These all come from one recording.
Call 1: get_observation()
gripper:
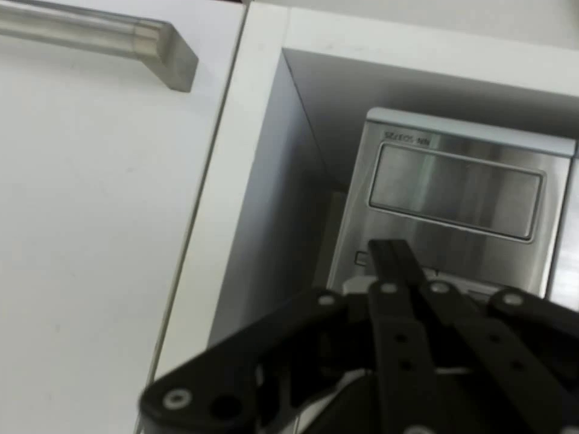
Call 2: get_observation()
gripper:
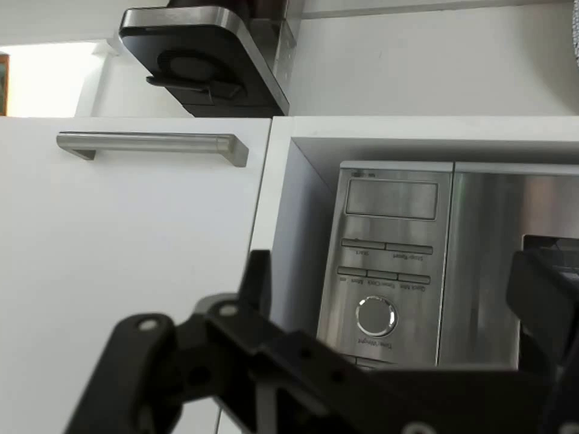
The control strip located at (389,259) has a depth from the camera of 13 inches.
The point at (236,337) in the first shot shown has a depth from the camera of 4 inches.
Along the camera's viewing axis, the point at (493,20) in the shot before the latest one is 21 inches out.
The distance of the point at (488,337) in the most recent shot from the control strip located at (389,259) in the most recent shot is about 3 inches.
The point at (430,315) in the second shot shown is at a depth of 12 inches.
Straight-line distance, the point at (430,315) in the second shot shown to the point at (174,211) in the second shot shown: 9 inches.
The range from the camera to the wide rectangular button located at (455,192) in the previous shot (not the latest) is 7 inches.
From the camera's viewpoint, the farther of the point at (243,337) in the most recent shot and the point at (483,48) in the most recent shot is the point at (483,48) in the most recent shot.
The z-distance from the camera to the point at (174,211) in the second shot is 15 inches.
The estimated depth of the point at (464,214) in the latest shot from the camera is 12 inches.
